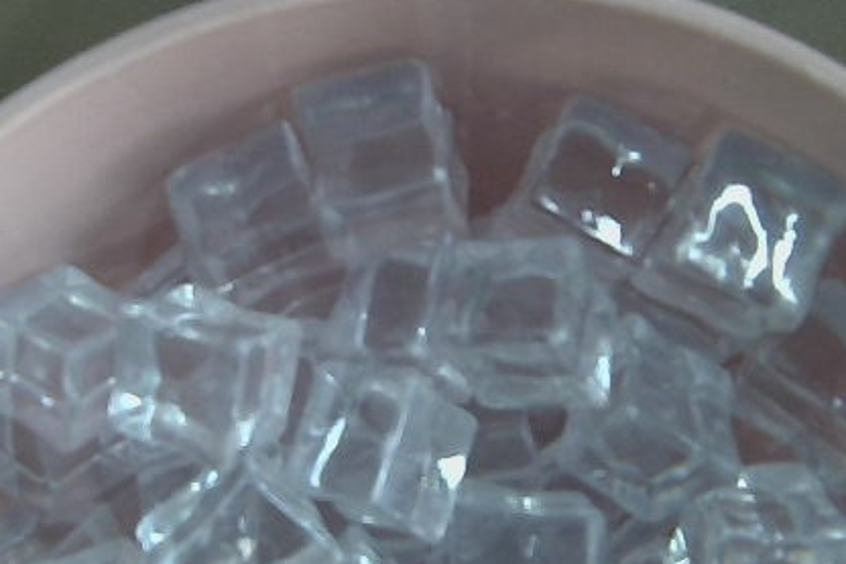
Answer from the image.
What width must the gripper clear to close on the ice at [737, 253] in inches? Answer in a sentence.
The true width of the ice at [737, 253] is 0.9 inches.

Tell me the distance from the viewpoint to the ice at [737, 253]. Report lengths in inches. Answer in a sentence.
From where the picture was taken, the ice at [737, 253] is about 5.5 inches away.

